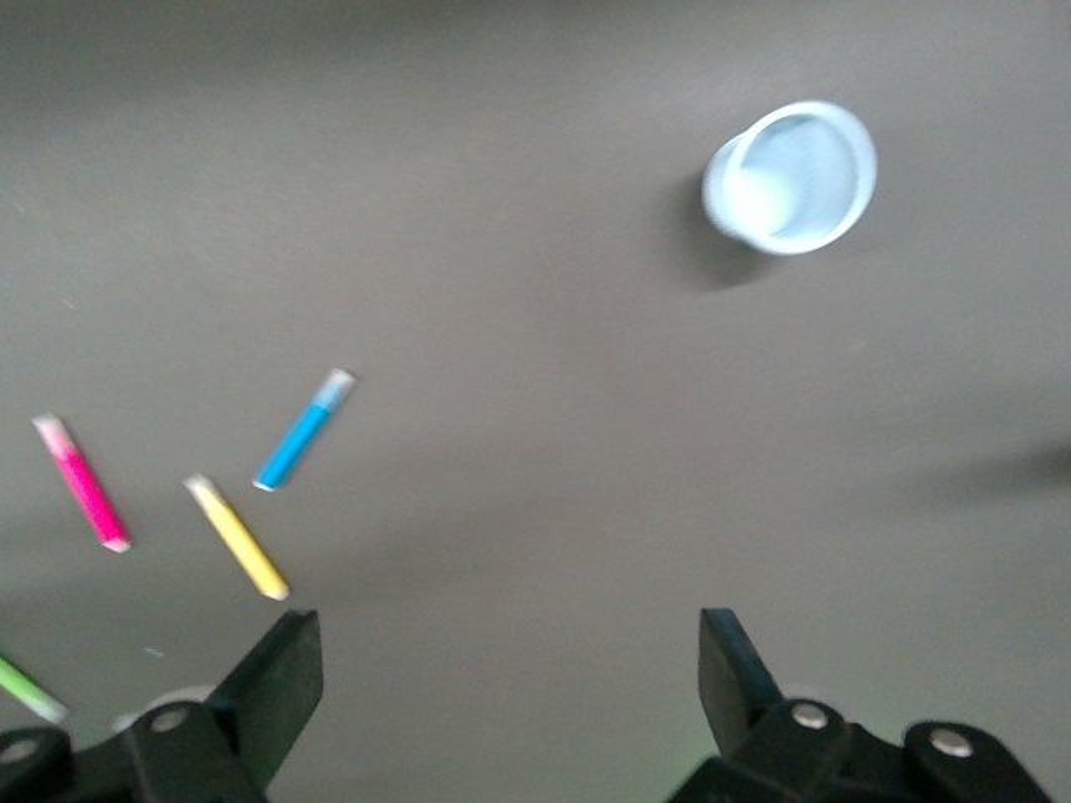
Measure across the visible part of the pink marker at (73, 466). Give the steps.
Real span ≈ 14.1 cm
Opposite edges: (44, 415), (122, 551)
Span in pixels = √((122 − 44)² + (551 − 415)²) = 157 px
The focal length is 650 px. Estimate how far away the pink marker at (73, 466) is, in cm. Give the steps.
Distance = focal length × real span ÷ span in pixels = 650 × 14.1 ÷ 157 = 58.4 cm
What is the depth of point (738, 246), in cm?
51.3
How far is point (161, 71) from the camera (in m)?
0.49
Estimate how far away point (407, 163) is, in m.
0.50
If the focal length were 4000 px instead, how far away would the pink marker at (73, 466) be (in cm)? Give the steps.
Distance = focal length × real span ÷ span in pixels = 4000 × 14.1 ÷ 157 = 359.2 cm
